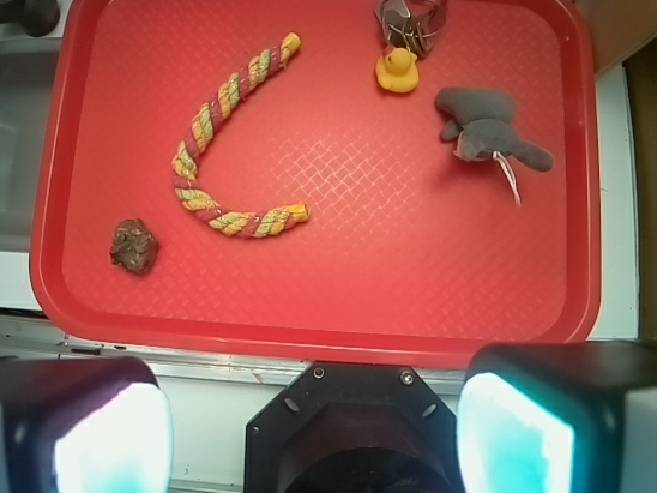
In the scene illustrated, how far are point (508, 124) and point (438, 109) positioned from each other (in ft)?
0.174

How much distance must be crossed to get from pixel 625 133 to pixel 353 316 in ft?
0.890

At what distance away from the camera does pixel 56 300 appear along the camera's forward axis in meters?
0.279

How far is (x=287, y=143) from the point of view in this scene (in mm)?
304

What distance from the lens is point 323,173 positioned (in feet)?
0.993

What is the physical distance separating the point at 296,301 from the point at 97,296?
0.155 m

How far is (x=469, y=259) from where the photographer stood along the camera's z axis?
0.302 m

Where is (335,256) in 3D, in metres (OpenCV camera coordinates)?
(0.005, 0.007, 0.298)

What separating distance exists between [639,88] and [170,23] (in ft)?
1.290

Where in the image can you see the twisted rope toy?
[203, 125]

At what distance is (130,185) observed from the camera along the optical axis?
0.974 ft

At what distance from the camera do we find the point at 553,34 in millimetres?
320

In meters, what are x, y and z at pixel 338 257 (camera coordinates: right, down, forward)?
(0.008, 0.008, 0.298)

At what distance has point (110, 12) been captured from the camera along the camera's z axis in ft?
1.015

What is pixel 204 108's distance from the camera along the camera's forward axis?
0.946 feet

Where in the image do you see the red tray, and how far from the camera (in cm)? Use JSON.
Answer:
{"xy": [332, 306], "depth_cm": 29.5}
